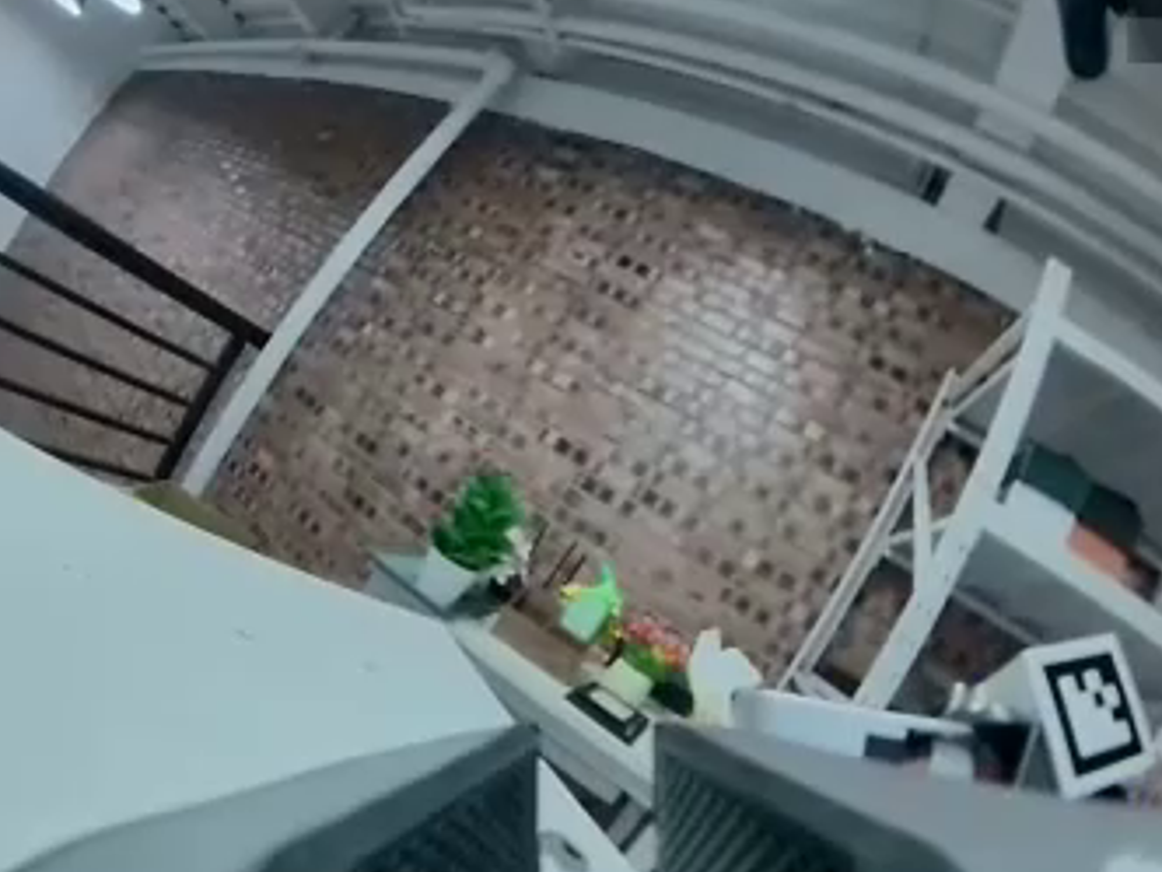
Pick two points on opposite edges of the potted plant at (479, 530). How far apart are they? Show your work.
True size ~ 27.1 cm
Opposite edges: (431, 597), (513, 484)
Size in the image = sqrt((513 - 431)**2 + (597 - 484)**2) = 140 px
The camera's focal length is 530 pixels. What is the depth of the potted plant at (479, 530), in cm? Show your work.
Depth = focal length * true size / size in the image = 530 * 27.1 / 140 = 102.6 cm
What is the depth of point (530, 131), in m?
2.04
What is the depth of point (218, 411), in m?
2.03
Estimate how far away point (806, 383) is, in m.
1.52
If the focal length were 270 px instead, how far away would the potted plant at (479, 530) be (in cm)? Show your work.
Depth = focal length * true size / size in the image = 270 * 27.1 / 140 = 52.3 cm
